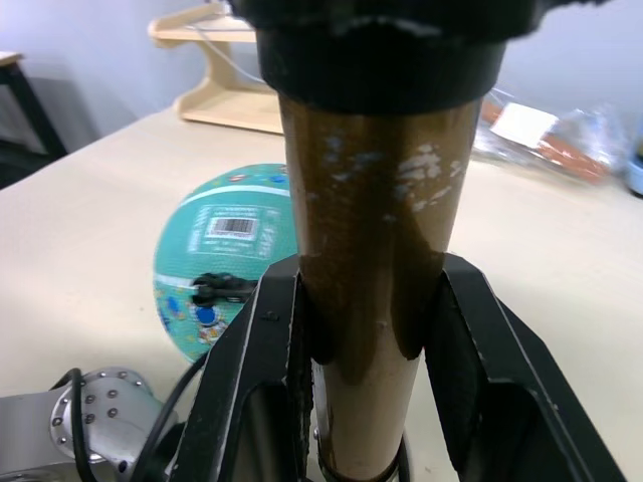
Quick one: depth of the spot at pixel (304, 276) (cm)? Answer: around 7.1 centimeters
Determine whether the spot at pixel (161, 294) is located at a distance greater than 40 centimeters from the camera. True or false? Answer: false
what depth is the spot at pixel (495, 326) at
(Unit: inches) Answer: around 2.4 inches
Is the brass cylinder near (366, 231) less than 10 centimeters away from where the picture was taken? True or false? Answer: true
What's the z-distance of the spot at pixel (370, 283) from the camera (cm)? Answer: around 6.4 centimeters
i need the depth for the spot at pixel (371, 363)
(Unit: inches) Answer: around 3.0 inches
